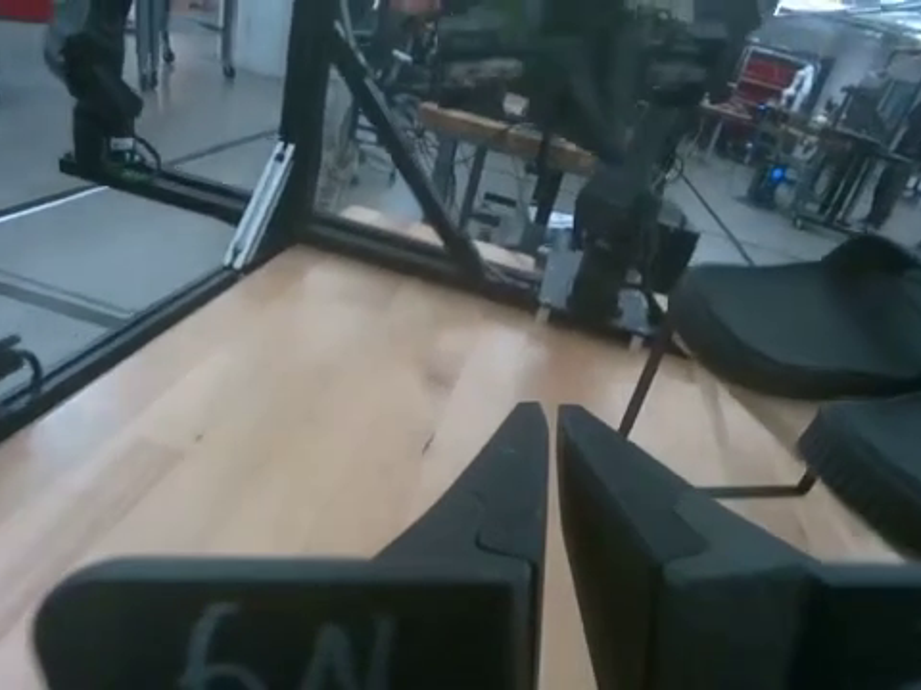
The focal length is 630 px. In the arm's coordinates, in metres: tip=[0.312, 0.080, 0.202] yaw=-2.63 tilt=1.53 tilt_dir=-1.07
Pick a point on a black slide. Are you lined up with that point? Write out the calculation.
Black slide: pixel (839, 326)
Spot straight below the gripper: below the picture
Offset right in the picture ≈ 0.191 m
Offset up in the picture ≈ 0.216 m
Picture right, in the arm's axes = (cos(yaw), sin(yaw)) = (cos(-2.63), sin(-2.63)) = (-0.872, -0.490)
Picture up, in the arm's axes = (-sin(yaw), cos(yaw)) = (0.490, -0.872)
Move = offset right × picture right + offset up × picture up = 0.191 × (-0.872, -0.490) + 0.216 × (0.490, -0.872) = (-0.061, -0.282) m
Goal = tip + move = (0.312, 0.080) + (-0.061, -0.282) = (0.251, -0.202) m
Distance to move = √((-0.061)² + (-0.282)²) = 0.289 m
Lined up (within 0.02 m)? 0.289 ≥ 0.02, so no
